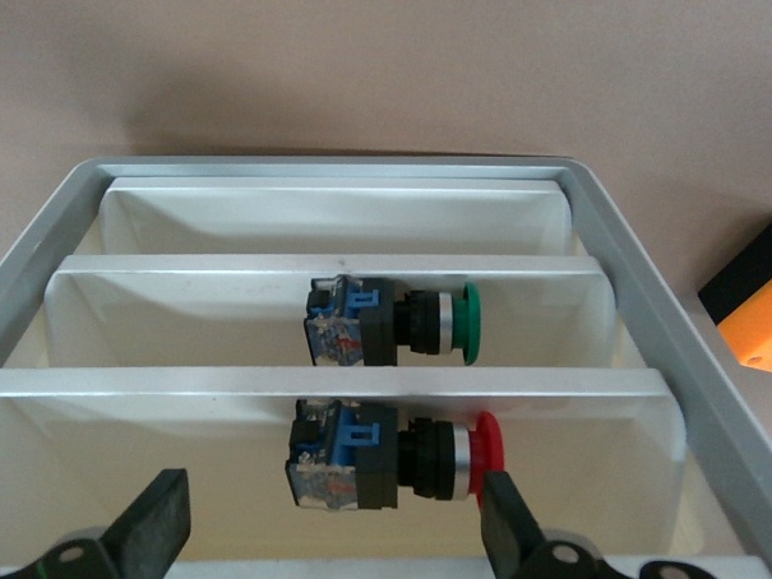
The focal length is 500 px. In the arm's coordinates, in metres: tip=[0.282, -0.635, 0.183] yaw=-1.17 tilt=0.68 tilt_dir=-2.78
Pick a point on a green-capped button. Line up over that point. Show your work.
Green-capped button: pixel (396, 322)
Spot straight below the gripper: (340, 445)
Error right in the picture ≈ 0.021 m
Error up in the picture ≈ 0.002 m
Picture right, in the arm's axes = (cos(yaw), sin(yaw)) = (cos(-1.17), sin(-1.17)) = (0.390, -0.921)
Picture up, in the arm's axes = (-sin(yaw), cos(yaw)) = (0.921, 0.390)
Move = error right · picture right + error up · picture up = 0.021 · (0.390, -0.921) + 0.002 · (0.921, 0.390) = (0.010, -0.019) m
New position = tip + move = (0.282, -0.635) + (0.010, -0.019) = (0.292, -0.654) m
Length of the move = √(0.010² + (-0.019)²) = 0.021 m
Lined up already (within 0.02 m)? 0.021 ≥ 0.02, so no
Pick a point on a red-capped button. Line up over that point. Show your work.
Red-capped button: pixel (396, 453)
Spot straight below the gripper: (340, 445)
Error right in the picture ≈ 0.021 m
Error up in the picture ≈ -0.002 m
Picture right, in the arm's axes = (cos(yaw), sin(yaw)) = (cos(-1.17), sin(-1.17)) = (0.390, -0.921)
Picture up, in the arm's axes = (-sin(yaw), cos(yaw)) = (0.921, 0.390)
Move = error right · picture right + error up · picture up = 0.021 · (0.390, -0.921) + (-0.002) · (0.921, 0.390) = (0.006, -0.020) m
New position = tip + move = (0.282, -0.635) + (0.006, -0.020) = (0.288, -0.655) m
Length of the move = √(0.006² + (-0.020)²) = 0.021 m
Lined up already (within 0.02 m)? 0.021 ≥ 0.02, so no
